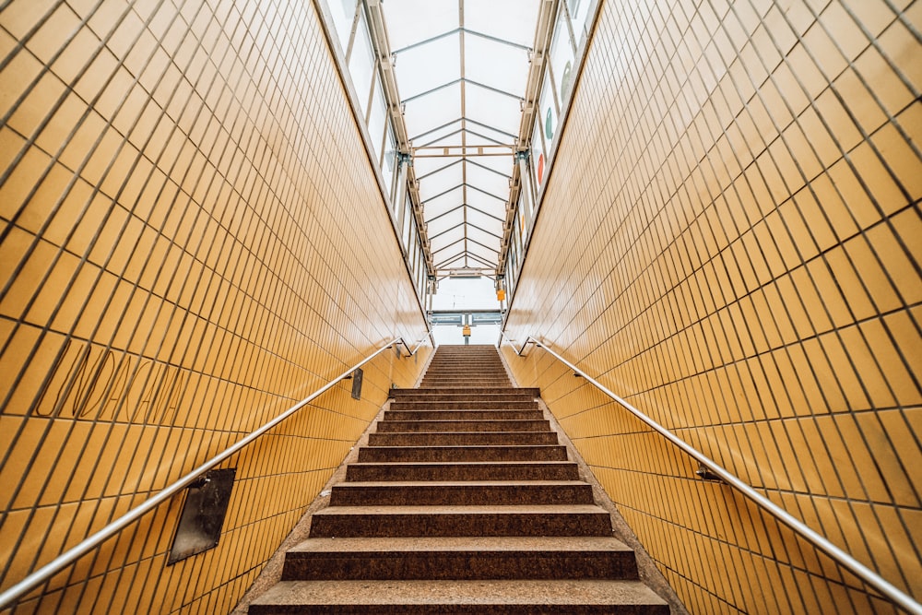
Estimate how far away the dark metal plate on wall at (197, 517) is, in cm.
151.6
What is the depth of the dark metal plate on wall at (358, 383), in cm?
344.5
